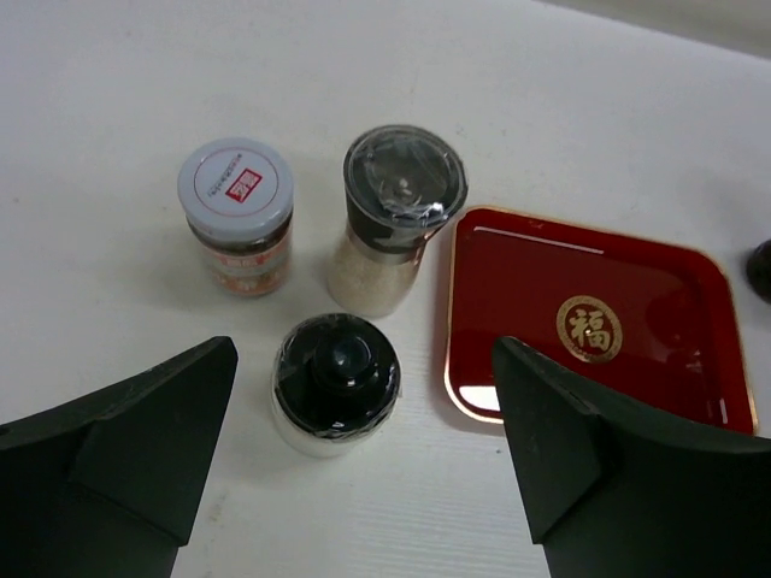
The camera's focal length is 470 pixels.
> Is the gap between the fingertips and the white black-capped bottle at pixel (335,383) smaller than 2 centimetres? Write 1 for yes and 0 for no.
0
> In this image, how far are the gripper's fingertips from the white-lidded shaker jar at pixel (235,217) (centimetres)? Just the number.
13.3
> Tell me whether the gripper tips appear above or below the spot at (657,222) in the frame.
below
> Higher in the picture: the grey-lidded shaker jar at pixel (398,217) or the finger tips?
the grey-lidded shaker jar at pixel (398,217)
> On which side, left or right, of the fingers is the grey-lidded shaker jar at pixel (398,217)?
right
